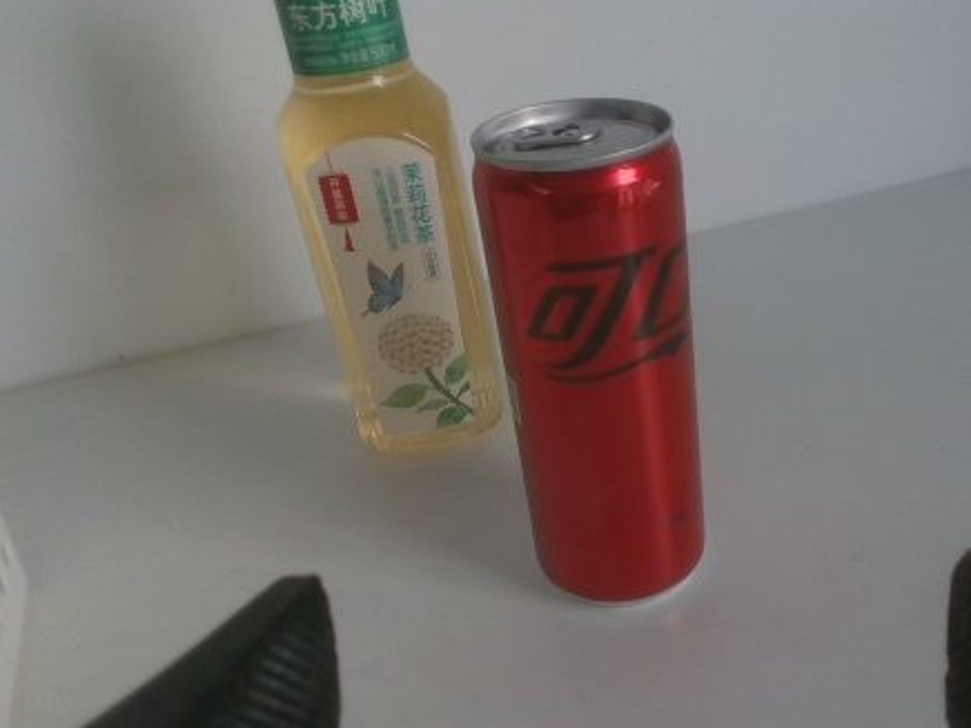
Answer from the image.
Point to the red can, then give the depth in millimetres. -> <593, 357>, 268 millimetres
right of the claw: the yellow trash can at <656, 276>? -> The camera can't see the yellow trash can from here.
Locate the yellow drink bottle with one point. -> <381, 268>
